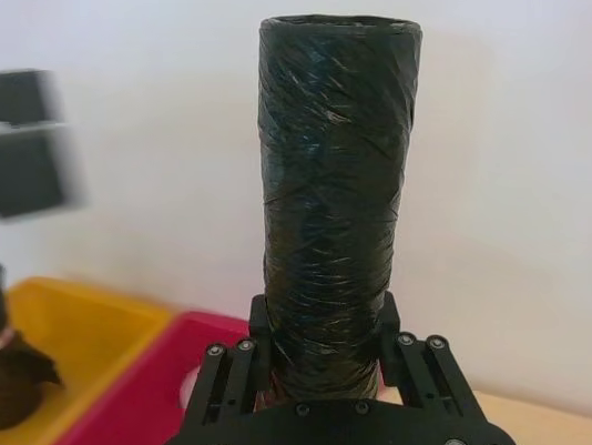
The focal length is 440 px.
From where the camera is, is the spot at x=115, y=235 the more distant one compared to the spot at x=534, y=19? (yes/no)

Yes

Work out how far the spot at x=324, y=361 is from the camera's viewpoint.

148 mm

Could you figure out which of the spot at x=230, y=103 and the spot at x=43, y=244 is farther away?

The spot at x=43, y=244

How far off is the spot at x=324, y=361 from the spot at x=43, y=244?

414 mm

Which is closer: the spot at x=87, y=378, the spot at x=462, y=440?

The spot at x=462, y=440

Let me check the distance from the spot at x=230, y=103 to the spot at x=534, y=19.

178 mm

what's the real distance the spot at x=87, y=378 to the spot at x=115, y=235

136 mm

